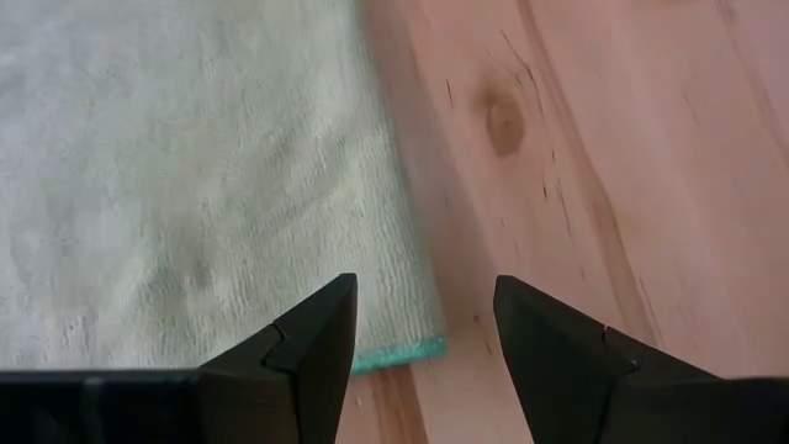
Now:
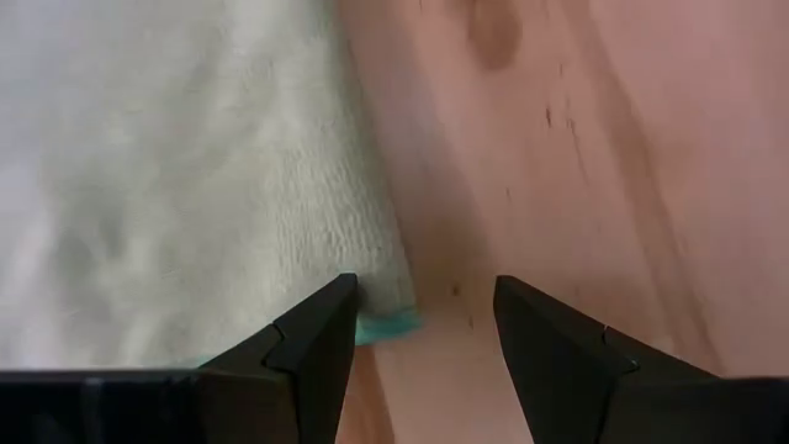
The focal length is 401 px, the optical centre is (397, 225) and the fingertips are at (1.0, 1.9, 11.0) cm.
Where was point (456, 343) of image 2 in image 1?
[477, 365]
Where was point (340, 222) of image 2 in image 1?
[393, 265]
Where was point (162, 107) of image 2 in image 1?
[249, 173]
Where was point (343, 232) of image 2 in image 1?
[395, 273]
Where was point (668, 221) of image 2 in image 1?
[633, 276]
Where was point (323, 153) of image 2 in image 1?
[382, 215]
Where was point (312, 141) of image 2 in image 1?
[373, 206]
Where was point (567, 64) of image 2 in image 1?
[558, 152]
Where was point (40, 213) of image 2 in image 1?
[139, 249]
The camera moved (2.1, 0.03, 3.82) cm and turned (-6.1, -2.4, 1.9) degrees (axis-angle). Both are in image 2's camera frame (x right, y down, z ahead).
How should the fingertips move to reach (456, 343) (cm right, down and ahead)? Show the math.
In image 1: (477, 365)
Lens distortion: small
Corrected for the turn = (477, 365) rotated by (6.1, 2.4, -1.9) degrees = (496, 317)
Shift in x = 496 − 456 = 40 px
Pixels from centre = 496 − 397 = 99 px
Depth = (focal length × move right − pixels from centre × move ahead) ÷ shift = (401 × 2.1 − 99 × 3.82) ÷ 40 = (842.1 − 378.18) ÷ 40 = 463.92 ÷ 40 = 11.6 cm
Right of the camera = (x − centre x) × depth ÷ focal length = (456 − 397) × 11.6 ÷ 401 = 1.7 cm
Down from the camera = (y − centre y) × depth ÷ focal length = (343 − 225) × 11.6 ÷ 401 = 3.4 cm
From the fingertips = (right, down, depth) − fingertips = (1.7, 3.4, 11.6) − (1.0, 1.9, 11.0) = (0.7, 1.5, 0.6) cm
Would closing now pinch that exact spot? maybe
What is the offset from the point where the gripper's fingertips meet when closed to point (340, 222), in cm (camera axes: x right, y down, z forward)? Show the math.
In image 1: (393, 265)
Lens distortion: small
Corrected for the turn = (393, 265) rotated by (6.1, 2.4, -1.9) degrees = (410, 222)
Shift in x = 410 − 340 = 70 px
Pixels from centre = 410 − 397 = 13 px
Depth = (focal length × move right − pixels from centre × move ahead) ÷ shift = (401 × 2.1 − 13 × 3.82) ÷ 70 = (842.1 − 49.66) ÷ 70 = 792.44 ÷ 70 = 11.3 cm
Right of the camera = (x − centre x) × depth ÷ focal length = (340 − 397) × 11.3 ÷ 401 = -1.6 cm
Down from the camera = (y − centre y) × depth ÷ focal length = (222 − 225) × 11.3 ÷ 401 = -0.1 cm
From the fingertips = (right, down, depth) − fingertips = (-1.6, -0.1, 11.3) − (1.0, 1.9, 11.0) = (-2.6, -2.0, 0.3) cm
Would closing now pinch that exact spot? maybe
